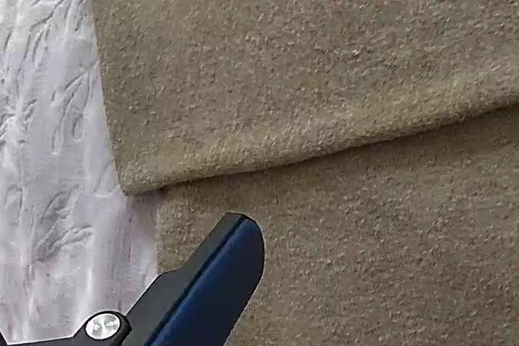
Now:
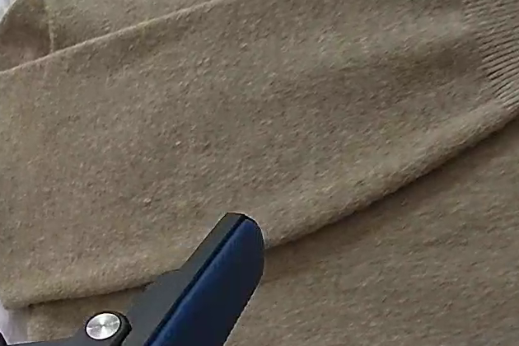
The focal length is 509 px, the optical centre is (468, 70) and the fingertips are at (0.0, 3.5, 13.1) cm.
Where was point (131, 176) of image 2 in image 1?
[334, 25]
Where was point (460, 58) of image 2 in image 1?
out of view
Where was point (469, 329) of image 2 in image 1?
out of view
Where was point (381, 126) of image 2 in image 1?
out of view
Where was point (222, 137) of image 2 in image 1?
out of view
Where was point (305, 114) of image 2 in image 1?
out of view
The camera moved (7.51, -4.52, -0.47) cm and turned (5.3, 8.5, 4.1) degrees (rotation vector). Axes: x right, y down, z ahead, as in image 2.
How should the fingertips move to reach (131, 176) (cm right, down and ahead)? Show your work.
Match in image 1: (334, 25)
Lens distortion: too large to triangulate
Depth by eye: about 20.0 cm
Right of the camera: about -16.0 cm
Down from the camera: about 5.0 cm
Offset = (right, down, depth) - fingertips = (-16.0, 5.0, 20.0) - (0.0, 3.5, 13.1) = (-16.0, 1.5, 6.9) cm
Between the fingers? no
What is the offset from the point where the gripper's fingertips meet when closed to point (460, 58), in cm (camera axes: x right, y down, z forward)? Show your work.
Match in image 1: out of view, so can't triangulate
Depth by eye: about 21.9 cm
Right of the camera = (x - centre x) * depth / focal length = (460 - 468) * 21.9 / 509 = -0.3 cm
Down from the camera = (y - centre y) * depth / focal length = (58 - 70) * 21.9 / 509 = -0.5 cm
Offset = (right, down, depth) - fingertips = (-0.3, -0.5, 21.9) - (0.0, 3.5, 13.1) = (-0.3, -4.0, 8.8) cm
Between the fingers? no
